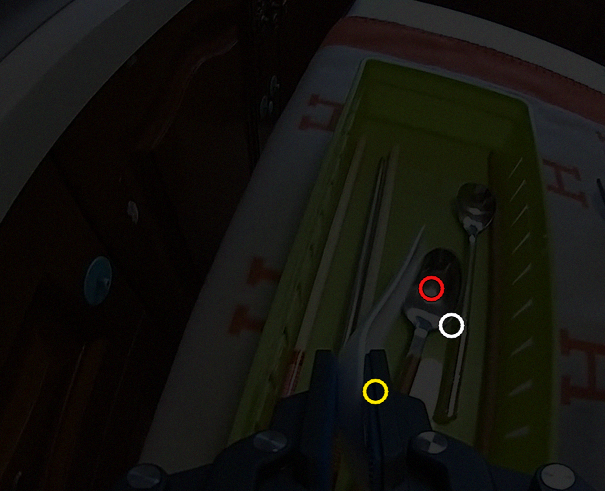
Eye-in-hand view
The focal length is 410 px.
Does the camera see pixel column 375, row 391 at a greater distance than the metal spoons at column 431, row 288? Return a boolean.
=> False
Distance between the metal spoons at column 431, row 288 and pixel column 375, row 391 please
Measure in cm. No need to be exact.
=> A straight line from the metal spoons at column 431, row 288 to pixel column 375, row 391 would be 11 centimeters long.
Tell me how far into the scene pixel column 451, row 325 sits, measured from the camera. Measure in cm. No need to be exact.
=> The distance from the camera to pixel column 451, row 325 is 20 centimeters.
